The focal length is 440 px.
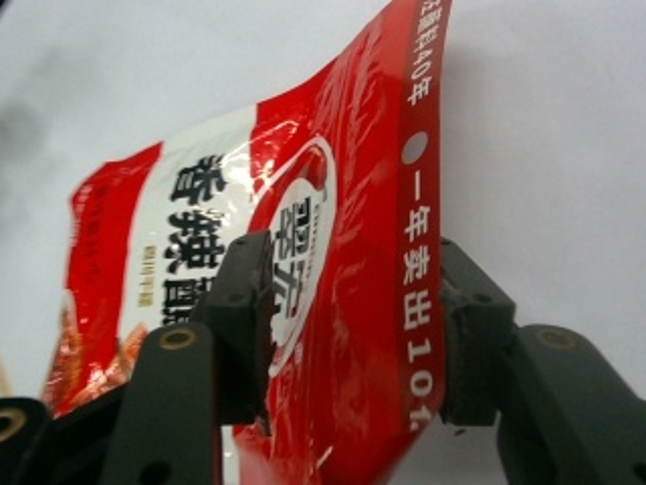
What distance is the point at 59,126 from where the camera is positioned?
0.31 meters

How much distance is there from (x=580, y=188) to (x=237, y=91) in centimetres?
16.5

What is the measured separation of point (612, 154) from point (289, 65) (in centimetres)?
14.2

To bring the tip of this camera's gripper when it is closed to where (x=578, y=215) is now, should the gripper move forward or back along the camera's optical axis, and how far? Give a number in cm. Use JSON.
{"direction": "forward", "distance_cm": 2.2}

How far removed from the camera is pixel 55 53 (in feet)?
1.12

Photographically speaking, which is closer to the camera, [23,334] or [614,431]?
[614,431]

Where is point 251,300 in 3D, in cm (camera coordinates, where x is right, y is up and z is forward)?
(-1.3, -1.0, 7.7)

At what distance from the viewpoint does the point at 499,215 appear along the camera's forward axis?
147 millimetres

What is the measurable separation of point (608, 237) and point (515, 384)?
3.29 inches

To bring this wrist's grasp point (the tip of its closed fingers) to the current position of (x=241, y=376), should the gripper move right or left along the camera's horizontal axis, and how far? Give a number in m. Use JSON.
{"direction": "left", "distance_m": 0.018}

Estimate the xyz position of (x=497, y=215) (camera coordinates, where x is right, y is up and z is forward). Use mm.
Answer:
(57, 9, 147)

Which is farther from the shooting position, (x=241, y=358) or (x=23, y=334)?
(x=23, y=334)

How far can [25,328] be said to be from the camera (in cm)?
25.9

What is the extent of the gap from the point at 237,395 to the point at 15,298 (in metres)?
0.27

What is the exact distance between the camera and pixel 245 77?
8.93 inches

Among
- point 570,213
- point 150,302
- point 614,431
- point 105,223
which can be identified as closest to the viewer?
point 614,431

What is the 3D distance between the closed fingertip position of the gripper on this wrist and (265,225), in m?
0.07

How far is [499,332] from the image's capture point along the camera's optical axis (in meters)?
0.07

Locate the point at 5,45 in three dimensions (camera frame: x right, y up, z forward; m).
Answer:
(-0.304, 0.188, 0.402)

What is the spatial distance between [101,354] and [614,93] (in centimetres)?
21.5

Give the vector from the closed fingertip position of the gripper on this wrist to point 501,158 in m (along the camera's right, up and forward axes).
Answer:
(0.057, 0.035, 0.039)

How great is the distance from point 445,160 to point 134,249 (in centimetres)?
13.8

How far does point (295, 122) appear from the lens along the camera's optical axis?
182mm

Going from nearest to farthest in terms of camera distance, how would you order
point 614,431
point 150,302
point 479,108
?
point 614,431
point 479,108
point 150,302

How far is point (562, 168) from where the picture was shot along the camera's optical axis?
0.462ft

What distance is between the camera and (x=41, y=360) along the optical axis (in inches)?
9.55

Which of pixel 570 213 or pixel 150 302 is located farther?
pixel 150 302
